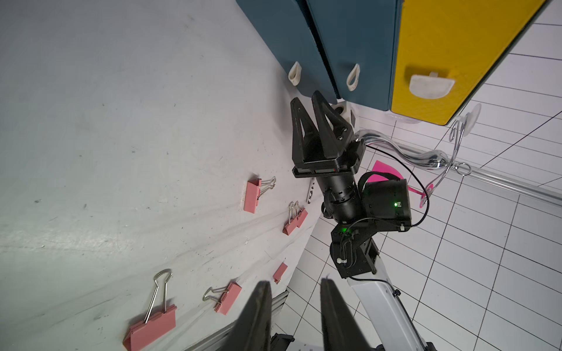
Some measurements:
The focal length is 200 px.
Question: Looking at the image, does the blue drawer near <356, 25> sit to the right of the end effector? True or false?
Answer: True.

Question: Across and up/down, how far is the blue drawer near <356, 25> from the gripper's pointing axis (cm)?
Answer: 5.4 to the right and 11.9 up

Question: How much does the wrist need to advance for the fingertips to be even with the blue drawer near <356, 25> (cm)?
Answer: 13.6

